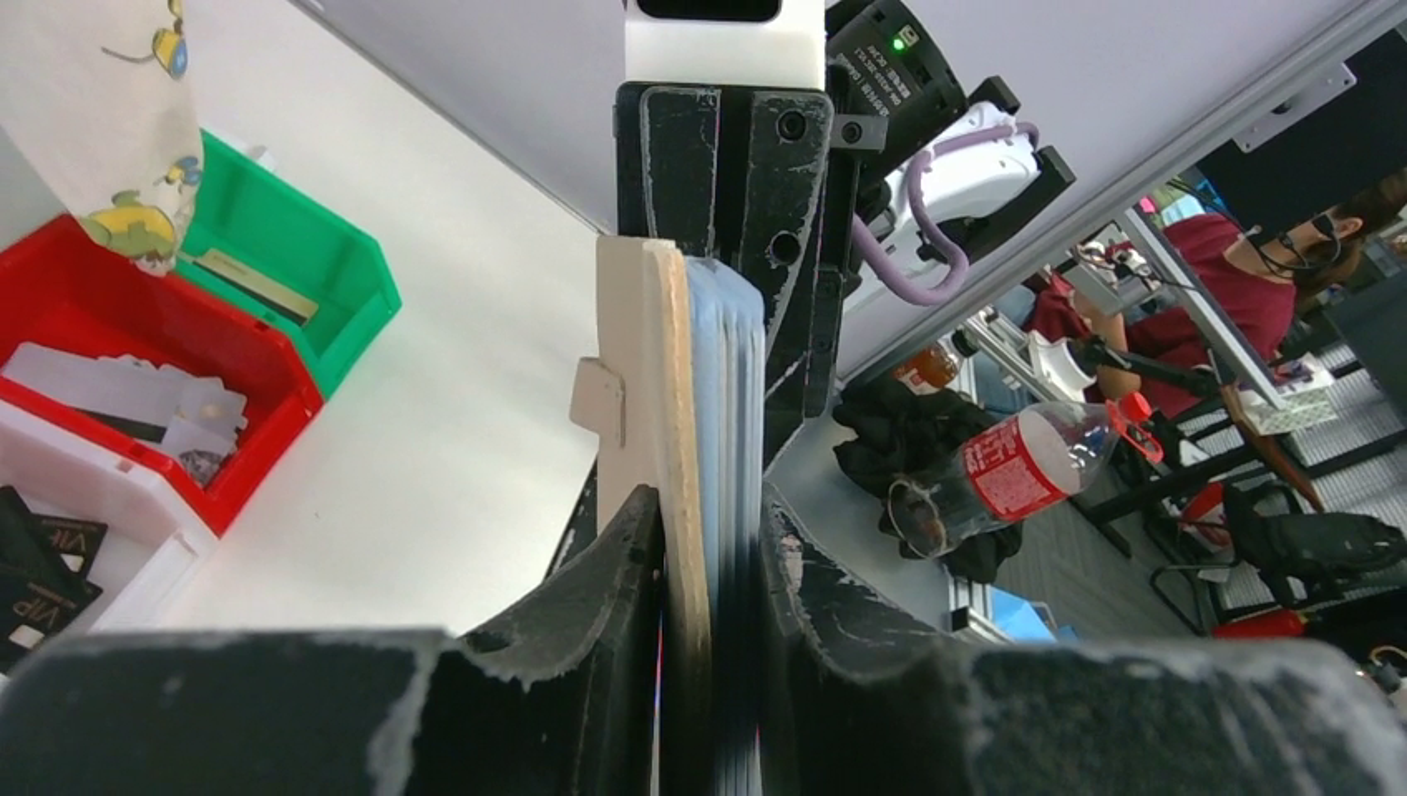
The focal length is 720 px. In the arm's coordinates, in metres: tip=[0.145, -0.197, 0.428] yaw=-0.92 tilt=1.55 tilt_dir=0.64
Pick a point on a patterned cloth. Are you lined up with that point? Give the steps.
Patterned cloth: at (100, 125)
Spot straight below the gripper: (303, 789)
Gap right in the picture ≈ -0.195 m
Gap up in the picture ≈ 0.215 m
Picture right, in the arm's axes = (cos(yaw), sin(yaw)) = (cos(-0.92), sin(-0.92)) = (0.606, -0.796)
Picture up, in the arm's axes = (-sin(yaw), cos(yaw)) = (0.796, 0.606)
Move = gap right * picture right + gap up * picture up = -0.195 * (0.606, -0.796) + 0.215 * (0.796, 0.606) = (0.053, 0.286) m
New position = tip + move = (0.145, -0.197) + (0.053, 0.286) = (0.198, 0.089) m
Distance to move = sqrt(0.053^2 + 0.286^2) = 0.291 m
Lined up (within 0.02 m)? 0.291 >= 0.02, so no
